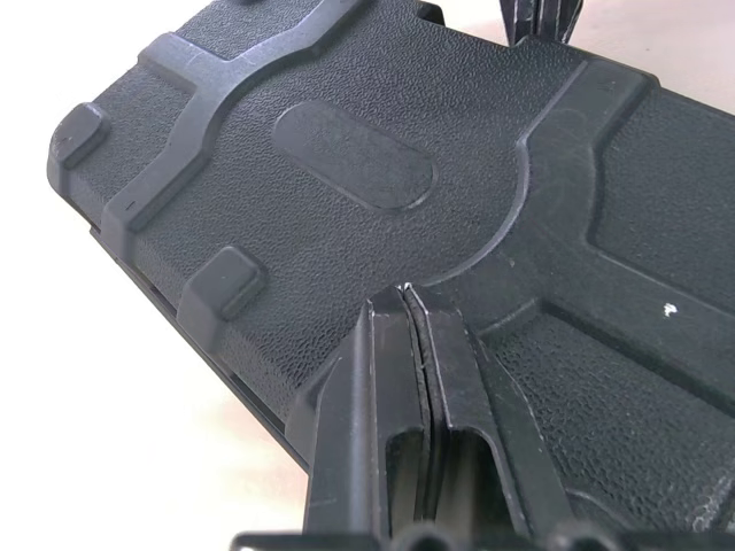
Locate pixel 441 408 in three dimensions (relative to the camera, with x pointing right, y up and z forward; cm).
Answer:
(1.0, -1.8, 6.1)

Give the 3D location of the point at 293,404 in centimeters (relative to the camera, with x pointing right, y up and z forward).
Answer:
(-1.7, -2.9, 10.3)

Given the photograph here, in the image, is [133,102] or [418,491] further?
[133,102]

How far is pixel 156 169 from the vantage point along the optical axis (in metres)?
0.133

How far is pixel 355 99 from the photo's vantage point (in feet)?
0.424

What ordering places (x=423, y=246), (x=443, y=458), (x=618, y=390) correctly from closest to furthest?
(x=443, y=458), (x=618, y=390), (x=423, y=246)

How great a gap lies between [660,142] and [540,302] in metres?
0.053

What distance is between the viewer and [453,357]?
68 mm

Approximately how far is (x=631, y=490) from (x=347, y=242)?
7.8 cm

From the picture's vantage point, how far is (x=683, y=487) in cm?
8.1

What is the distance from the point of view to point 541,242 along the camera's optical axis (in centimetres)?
10.3

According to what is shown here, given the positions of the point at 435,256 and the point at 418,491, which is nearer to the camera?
the point at 418,491

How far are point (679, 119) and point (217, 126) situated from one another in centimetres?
12.5

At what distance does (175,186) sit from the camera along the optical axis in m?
0.130

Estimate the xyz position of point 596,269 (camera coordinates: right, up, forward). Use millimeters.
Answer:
(50, 2, 98)

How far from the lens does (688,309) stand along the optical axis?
0.093 metres

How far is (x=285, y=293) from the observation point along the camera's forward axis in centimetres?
11.2

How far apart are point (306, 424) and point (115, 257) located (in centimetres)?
8.3

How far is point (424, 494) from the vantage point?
0.063 metres

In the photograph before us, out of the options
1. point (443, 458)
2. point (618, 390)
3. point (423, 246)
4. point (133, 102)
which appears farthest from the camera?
point (133, 102)

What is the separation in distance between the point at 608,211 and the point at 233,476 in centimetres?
13.6

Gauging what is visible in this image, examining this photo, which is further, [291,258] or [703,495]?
[291,258]
